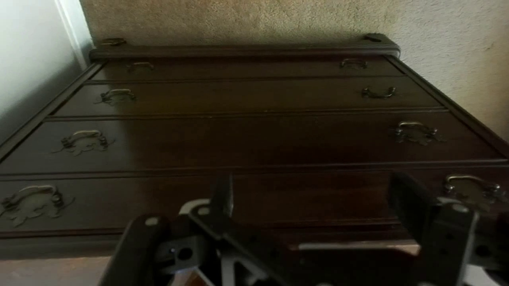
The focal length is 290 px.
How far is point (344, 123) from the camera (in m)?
0.54
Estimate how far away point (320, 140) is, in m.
0.49
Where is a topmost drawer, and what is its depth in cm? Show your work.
Location: (232, 68)
Edge pixels: (99, 70), (393, 66)
Apparent size = √((393 - 99)² + (70 - 66)²) = 294 px
True size ≈ 77.6 cm
Distance from the camera = focal length · true size / apparent size = 290 · 77.6 / 294 = 76.5 cm
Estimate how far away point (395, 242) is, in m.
0.32
